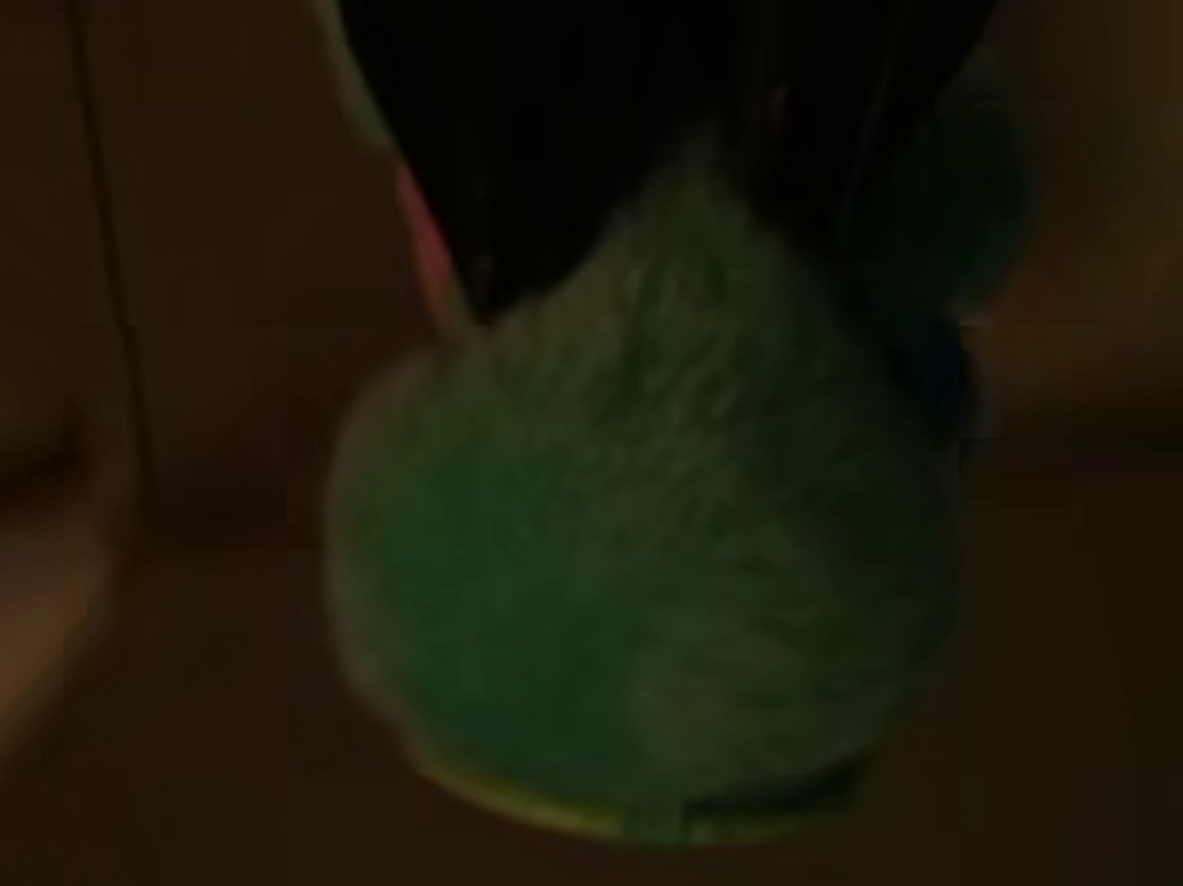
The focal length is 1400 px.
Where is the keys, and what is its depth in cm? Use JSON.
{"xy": [638, 534], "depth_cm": 8.7}
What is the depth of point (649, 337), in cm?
8.4
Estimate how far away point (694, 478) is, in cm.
8.4
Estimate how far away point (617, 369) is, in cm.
8.5
